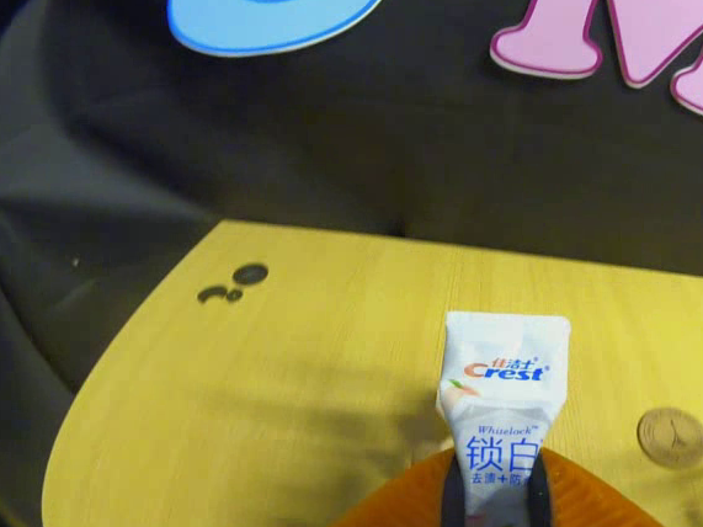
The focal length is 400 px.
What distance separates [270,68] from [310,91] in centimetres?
6.3

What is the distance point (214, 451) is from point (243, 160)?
408mm

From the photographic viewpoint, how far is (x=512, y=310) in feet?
1.544

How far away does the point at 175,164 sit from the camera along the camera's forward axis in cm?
55.5

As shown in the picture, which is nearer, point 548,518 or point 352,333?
point 548,518

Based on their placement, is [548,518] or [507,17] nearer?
[548,518]

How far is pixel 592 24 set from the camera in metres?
0.270

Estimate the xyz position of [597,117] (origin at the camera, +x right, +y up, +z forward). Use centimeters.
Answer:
(25.4, 19.3, 34.7)

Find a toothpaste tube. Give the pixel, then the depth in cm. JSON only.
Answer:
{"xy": [500, 408], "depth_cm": 12.2}

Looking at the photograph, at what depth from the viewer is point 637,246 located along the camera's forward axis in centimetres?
47.0

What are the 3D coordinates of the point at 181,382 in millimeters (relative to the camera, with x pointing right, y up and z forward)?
(-209, -143, 411)

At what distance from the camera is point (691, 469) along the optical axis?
0.758 feet

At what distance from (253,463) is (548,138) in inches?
19.60

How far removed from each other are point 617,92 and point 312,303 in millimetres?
461

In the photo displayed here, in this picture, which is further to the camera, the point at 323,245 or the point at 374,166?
the point at 323,245

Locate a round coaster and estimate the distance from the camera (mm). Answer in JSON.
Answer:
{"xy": [672, 437], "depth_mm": 271}

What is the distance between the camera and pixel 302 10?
343mm

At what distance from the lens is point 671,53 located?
253mm

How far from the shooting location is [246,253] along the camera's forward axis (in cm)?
61.1
